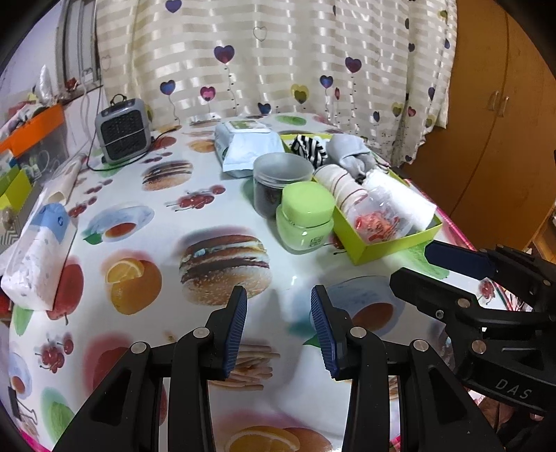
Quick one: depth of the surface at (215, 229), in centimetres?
24.5 cm
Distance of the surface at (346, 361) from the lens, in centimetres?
6.7 cm
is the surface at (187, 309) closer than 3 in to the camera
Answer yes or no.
no
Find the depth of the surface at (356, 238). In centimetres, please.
20.9 cm
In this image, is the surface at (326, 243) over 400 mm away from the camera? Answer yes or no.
no
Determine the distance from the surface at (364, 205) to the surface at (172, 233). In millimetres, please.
231 mm
